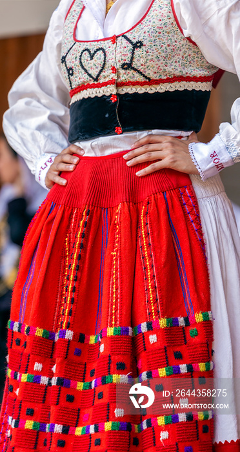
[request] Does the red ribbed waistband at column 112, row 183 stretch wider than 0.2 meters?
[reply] no
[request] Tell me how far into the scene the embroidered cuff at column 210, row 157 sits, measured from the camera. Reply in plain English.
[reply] In camera coordinates, the embroidered cuff at column 210, row 157 has a depth of 1.53 meters.
